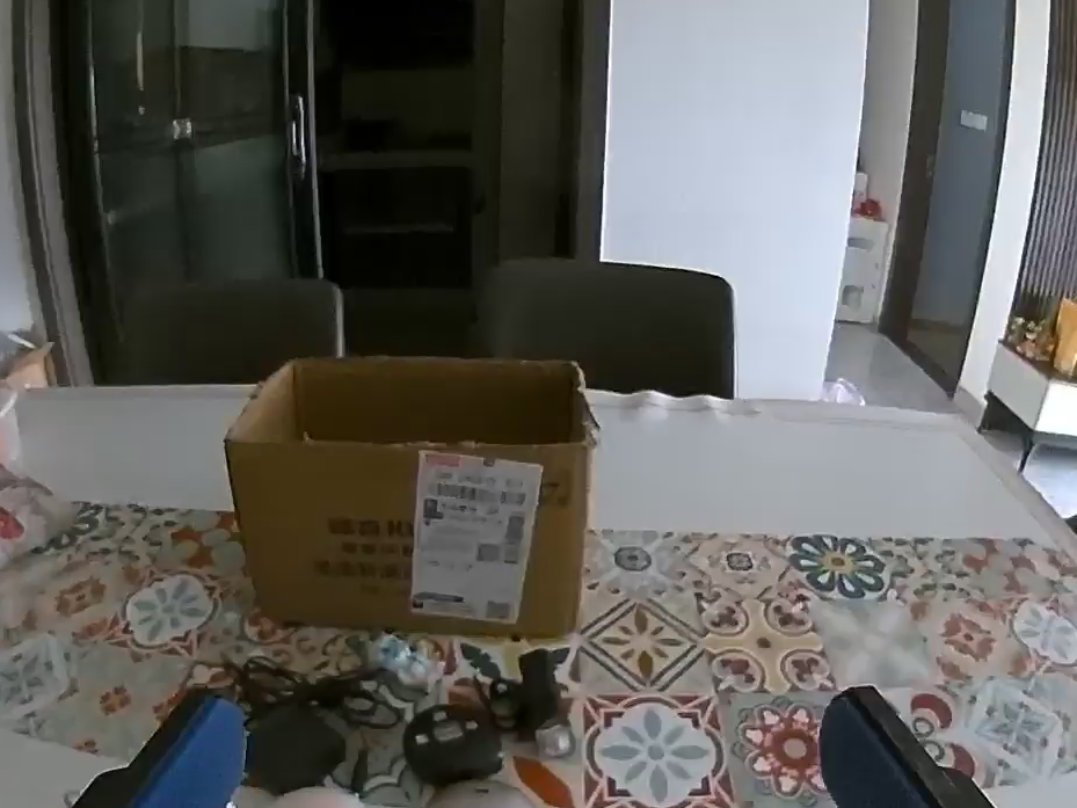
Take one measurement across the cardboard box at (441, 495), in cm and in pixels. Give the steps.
Physical size ≈ 23.0 cm
Opposite edges: (232, 487), (588, 501)
Apparent size = √((588 − 232)² + (501 − 487)²) = 356 px
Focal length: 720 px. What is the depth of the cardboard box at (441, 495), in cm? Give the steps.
Distance from the camera = focal length × physical size ÷ apparent size = 720 × 23.0 ÷ 356 = 46.5 cm
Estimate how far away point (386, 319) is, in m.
2.833
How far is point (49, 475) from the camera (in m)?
0.683
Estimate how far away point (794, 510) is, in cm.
65.5
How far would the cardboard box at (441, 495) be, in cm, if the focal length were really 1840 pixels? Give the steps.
Distance from the camera = focal length × physical size ÷ apparent size = 1840 × 23.0 ÷ 356 = 118.9 cm
